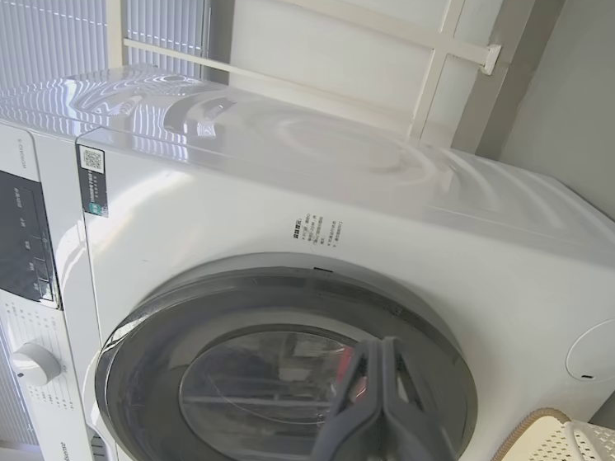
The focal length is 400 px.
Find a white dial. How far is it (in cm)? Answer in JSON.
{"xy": [35, 363], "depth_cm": 45.8}
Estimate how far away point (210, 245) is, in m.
0.383
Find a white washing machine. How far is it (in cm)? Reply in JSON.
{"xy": [419, 228], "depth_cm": 37.7}
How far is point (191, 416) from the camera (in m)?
0.508
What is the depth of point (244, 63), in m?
0.929
